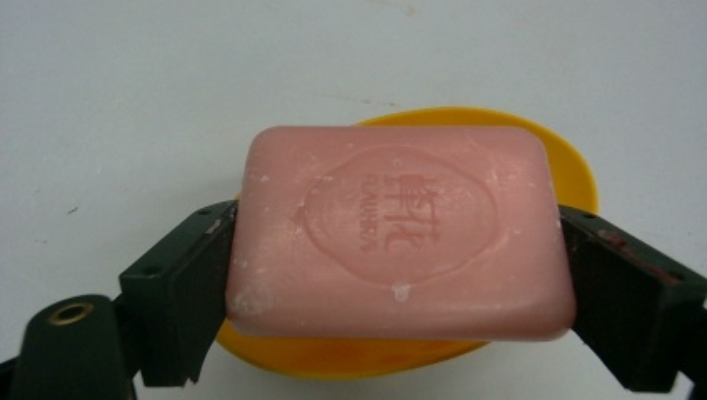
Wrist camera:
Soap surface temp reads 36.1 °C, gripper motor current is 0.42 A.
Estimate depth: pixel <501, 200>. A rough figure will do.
8 cm

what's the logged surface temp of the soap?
36.1 °C

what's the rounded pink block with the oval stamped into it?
It's a bar of soap.

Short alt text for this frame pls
Gripper holding pink soap over a yellow dish

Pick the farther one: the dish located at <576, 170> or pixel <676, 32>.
pixel <676, 32>

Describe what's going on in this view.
A dark gripper has its two jaws on either side of a pink bar of soap with an embossed oval logo. Behind the soap is a yellow-orange rounded dish, partly hidden. The surface underneath is plain and pale with a few small specks.

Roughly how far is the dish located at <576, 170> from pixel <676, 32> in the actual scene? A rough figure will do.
19 cm

